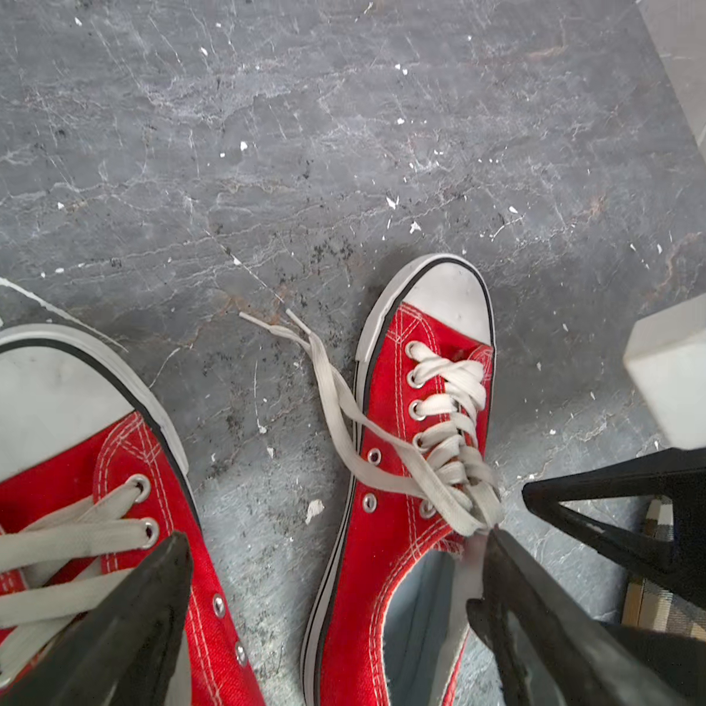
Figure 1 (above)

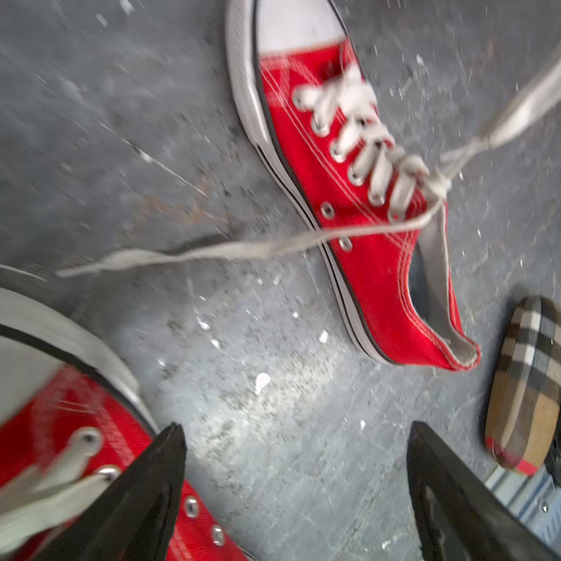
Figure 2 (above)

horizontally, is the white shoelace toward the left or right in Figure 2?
Left
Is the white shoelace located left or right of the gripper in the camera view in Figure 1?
Right
